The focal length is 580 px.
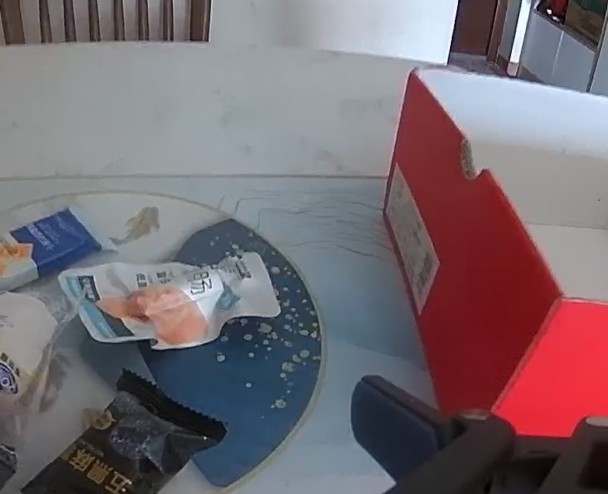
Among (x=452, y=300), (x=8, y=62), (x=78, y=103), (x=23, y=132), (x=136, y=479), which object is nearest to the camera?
(x=136, y=479)

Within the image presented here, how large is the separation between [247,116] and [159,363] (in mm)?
292

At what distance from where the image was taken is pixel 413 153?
349 millimetres

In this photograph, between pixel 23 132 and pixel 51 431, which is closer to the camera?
pixel 51 431

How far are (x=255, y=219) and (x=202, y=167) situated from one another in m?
0.074

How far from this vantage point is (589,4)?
235.4cm

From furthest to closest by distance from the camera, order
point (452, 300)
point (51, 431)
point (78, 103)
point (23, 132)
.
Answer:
1. point (78, 103)
2. point (23, 132)
3. point (452, 300)
4. point (51, 431)

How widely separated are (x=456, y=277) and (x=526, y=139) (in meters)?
0.163

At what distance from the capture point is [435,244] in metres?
0.311

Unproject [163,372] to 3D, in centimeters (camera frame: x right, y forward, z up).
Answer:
(-6.8, 27.8, -6.3)

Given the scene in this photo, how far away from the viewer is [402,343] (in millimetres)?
320

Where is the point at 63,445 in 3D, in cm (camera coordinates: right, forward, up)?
(-10.5, 23.4, -9.1)

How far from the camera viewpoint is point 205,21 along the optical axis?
118.1 cm

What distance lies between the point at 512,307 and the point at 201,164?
282mm

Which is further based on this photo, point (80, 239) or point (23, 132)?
point (23, 132)

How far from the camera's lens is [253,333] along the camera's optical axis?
0.310 metres

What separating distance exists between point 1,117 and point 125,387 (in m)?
0.350

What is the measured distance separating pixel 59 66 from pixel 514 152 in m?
0.463

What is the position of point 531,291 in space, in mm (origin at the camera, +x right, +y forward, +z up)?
(88, 210, -17)

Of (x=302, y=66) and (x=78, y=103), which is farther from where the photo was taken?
(x=302, y=66)

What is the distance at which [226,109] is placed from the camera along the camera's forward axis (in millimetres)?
517

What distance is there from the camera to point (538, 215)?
0.428 m

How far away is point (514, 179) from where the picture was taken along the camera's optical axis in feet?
1.335
